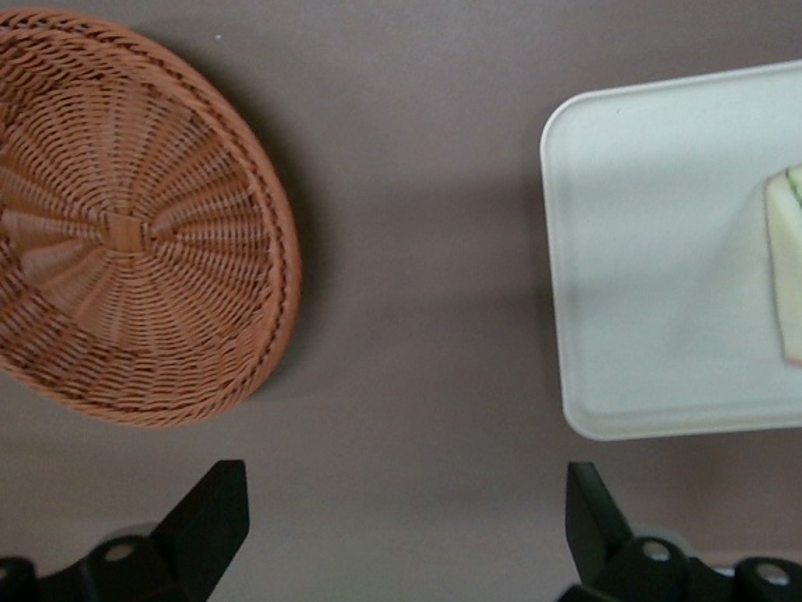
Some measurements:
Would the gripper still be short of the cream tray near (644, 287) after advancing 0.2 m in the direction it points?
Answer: yes
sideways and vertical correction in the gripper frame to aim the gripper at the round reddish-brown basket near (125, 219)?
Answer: left: 0.231 m, then up: 0.067 m
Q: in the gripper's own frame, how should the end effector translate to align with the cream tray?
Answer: right: 0.155 m, then up: 0.018 m
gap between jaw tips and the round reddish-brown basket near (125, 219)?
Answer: 0.351 m
